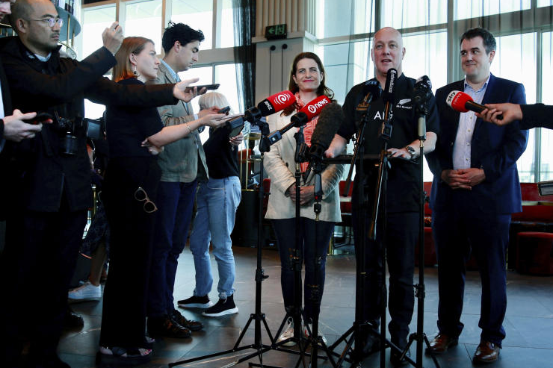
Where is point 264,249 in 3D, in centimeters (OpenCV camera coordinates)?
(-16, 87, 676)

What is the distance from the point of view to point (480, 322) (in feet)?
8.56

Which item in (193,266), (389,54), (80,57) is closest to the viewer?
(389,54)

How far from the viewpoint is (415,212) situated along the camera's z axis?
2462 millimetres

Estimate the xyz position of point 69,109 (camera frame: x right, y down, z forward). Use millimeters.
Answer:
(-861, -310, 2133)

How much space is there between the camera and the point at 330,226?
2717 mm

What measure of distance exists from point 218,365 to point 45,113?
1374 mm

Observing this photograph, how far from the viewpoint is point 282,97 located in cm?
213

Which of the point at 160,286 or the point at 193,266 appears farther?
the point at 193,266

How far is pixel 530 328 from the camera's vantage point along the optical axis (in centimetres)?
318

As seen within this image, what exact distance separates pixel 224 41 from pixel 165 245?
7584 mm

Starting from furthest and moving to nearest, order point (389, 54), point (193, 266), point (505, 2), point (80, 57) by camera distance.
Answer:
point (80, 57), point (505, 2), point (193, 266), point (389, 54)

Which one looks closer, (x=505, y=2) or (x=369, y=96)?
(x=369, y=96)

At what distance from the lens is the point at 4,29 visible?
18.3 ft

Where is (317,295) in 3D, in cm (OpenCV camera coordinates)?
(18, 49, 225)

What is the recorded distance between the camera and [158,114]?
2.46 meters

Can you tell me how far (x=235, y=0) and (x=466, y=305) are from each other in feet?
23.7

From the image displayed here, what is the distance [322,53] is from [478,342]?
693 cm

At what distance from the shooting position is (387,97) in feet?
6.47

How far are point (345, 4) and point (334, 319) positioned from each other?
21.8 feet

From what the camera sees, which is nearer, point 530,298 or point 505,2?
point 530,298

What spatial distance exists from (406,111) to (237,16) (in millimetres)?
7398

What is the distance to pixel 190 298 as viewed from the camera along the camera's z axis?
12.1 feet
